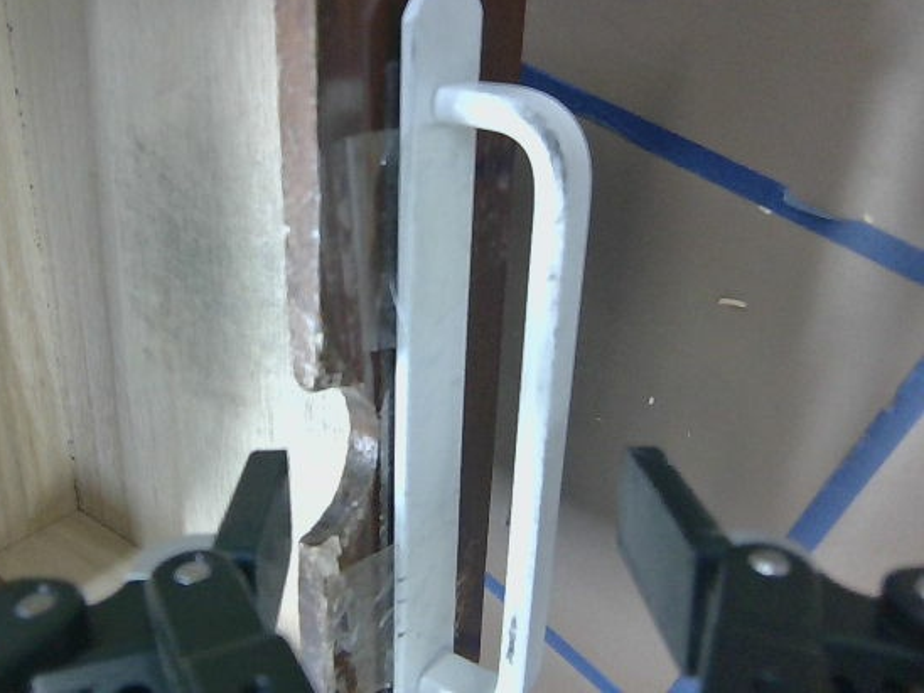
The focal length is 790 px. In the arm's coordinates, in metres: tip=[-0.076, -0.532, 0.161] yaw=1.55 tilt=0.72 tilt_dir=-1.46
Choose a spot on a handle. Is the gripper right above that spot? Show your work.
Handle: pixel (543, 324)
Spot straight below the gripper: (513, 438)
Gap right in the picture ≈ 0.008 m
Gap up in the picture ≈ 0.029 m
Picture right, in the arm's axes = (cos(yaw), sin(yaw)) = (cos(1.55), sin(1.55)) = (0.021, 1.000)
Picture up, in the arm's axes = (-sin(yaw), cos(yaw)) = (-1.000, 0.021)
Move = gap right × picture right + gap up × picture up = 0.008 × (0.021, 1.000) + 0.029 × (-1.000, 0.021) = (-0.029, 0.009) m
Goal = tip + move = (-0.076, -0.532) + (-0.029, 0.009) = (-0.105, -0.523) m
Distance to move = √((-0.029)² + 0.009²) = 0.030 m
Lined up (within 0.02 m)? 0.030 ≥ 0.02, so no
